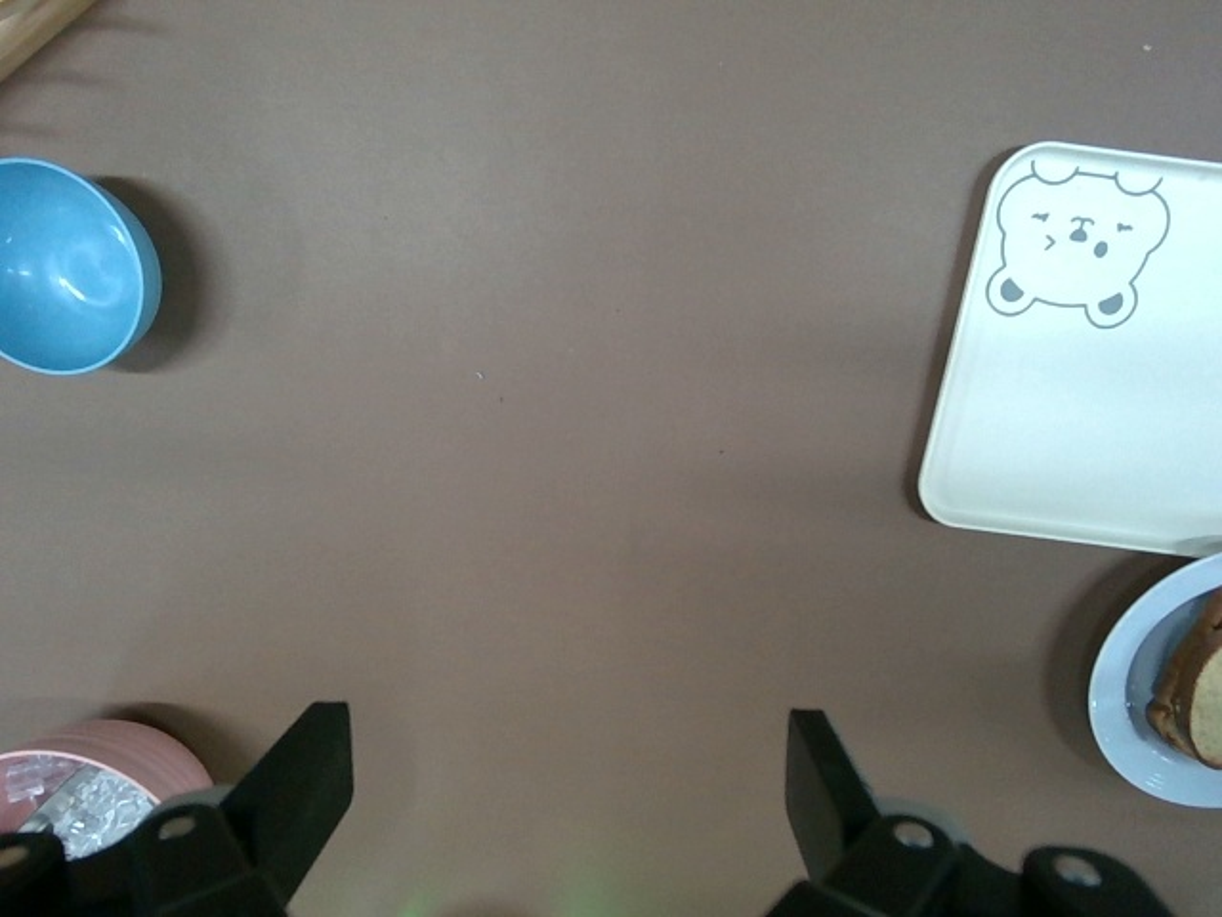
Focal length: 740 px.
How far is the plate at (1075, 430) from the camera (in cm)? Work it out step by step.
Real span ≈ 26.9 cm
Edge pixels: (1067, 539), (1116, 152)
Apparent span = √((1116 − 1067)² + (539 − 152)²) = 390 px
Depth = focal length × real span / apparent span = 740 × 26.9 / 390 = 51.0 cm
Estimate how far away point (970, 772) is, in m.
0.610
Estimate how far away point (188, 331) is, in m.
0.534
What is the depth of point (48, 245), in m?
0.503
